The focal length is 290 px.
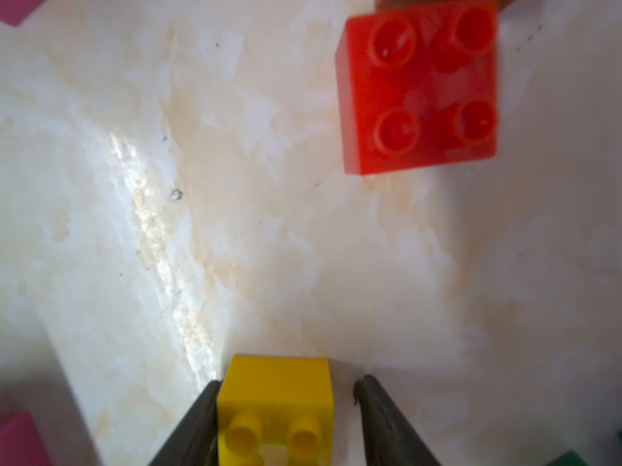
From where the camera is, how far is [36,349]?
0.092 m

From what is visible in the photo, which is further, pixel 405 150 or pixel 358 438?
pixel 358 438

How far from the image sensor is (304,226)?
8.9 cm

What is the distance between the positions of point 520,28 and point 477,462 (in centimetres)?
13.0

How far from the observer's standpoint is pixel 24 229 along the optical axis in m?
0.085

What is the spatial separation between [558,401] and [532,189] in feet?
0.226

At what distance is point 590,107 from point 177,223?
0.125 metres

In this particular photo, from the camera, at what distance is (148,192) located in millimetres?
85

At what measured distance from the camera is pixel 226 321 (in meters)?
0.093

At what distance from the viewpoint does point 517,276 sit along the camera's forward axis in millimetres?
95

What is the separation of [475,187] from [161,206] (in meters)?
0.095

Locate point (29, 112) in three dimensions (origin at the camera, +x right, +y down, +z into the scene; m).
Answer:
(-0.083, -0.033, 0.080)

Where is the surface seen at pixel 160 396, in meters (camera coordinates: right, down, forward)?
(-0.052, 0.053, 0.096)

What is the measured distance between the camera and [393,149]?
64 mm

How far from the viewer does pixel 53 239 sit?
0.086 m

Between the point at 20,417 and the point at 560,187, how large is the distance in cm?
18.9

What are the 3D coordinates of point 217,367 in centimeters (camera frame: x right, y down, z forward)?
(-3.2, 4.2, 9.5)

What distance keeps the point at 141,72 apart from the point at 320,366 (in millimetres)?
98

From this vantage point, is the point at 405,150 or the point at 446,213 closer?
the point at 405,150

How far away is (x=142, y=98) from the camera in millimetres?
81
